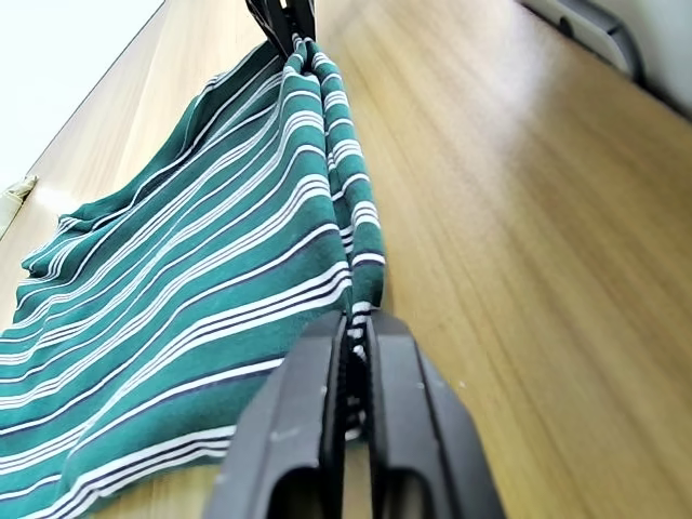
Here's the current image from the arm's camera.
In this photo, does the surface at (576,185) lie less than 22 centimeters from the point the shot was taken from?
Yep.

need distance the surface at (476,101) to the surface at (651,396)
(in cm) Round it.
Looks like 12 centimeters.

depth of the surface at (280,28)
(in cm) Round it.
20 centimeters from the camera.

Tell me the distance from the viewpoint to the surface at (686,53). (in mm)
The surface at (686,53) sits about 79 millimeters away.

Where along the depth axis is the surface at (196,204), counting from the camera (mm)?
I'd say 211 millimeters.

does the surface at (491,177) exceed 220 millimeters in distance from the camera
Nope.

